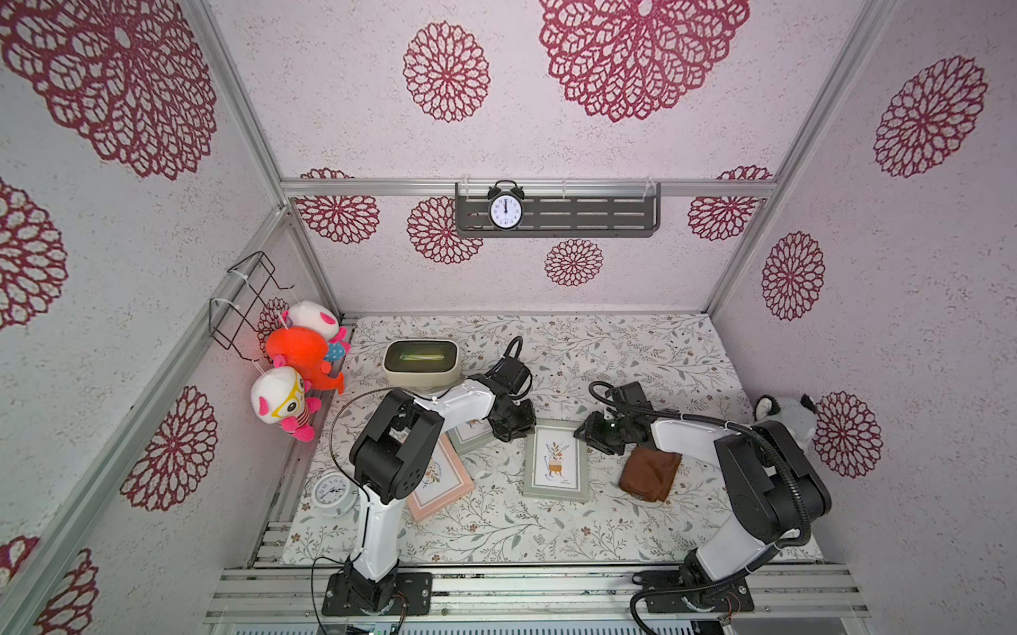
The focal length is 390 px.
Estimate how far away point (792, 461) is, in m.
0.493
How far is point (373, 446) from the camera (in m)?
0.540
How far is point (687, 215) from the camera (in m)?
1.031
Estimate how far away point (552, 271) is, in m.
1.173
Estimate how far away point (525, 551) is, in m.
0.808
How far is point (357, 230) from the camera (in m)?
1.050
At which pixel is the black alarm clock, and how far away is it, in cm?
(505, 208), 91.3 cm
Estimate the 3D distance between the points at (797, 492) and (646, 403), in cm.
35.8
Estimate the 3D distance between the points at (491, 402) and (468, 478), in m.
0.270
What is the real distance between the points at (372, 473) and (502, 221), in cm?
63.2
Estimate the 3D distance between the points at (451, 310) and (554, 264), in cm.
35.6
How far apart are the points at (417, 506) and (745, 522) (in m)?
0.618
